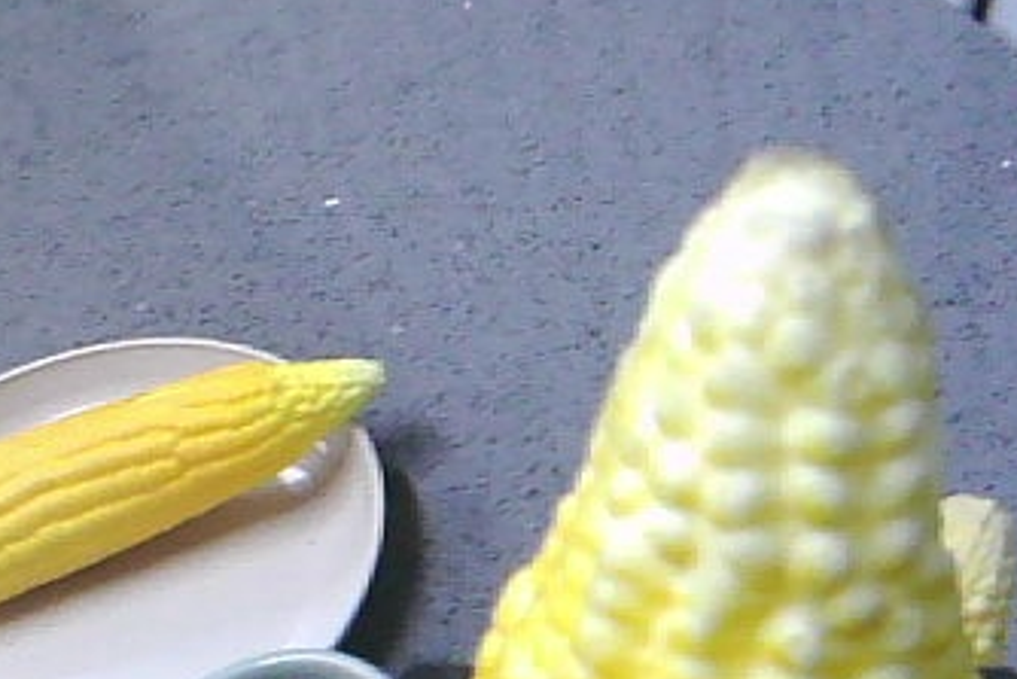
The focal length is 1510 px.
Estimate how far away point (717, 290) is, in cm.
9.0
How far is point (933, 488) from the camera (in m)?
0.094
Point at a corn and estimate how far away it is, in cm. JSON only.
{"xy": [35, 506], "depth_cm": 47.6}
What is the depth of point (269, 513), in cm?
51.8
